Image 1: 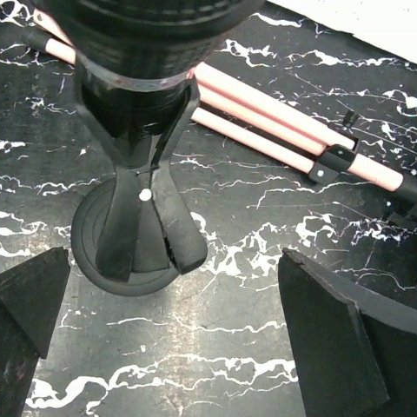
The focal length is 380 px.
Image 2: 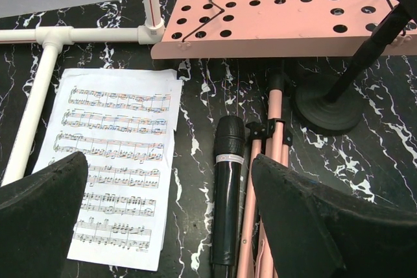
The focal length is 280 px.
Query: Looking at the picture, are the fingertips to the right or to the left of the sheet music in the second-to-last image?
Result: Left.
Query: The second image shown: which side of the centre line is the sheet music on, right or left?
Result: Left.
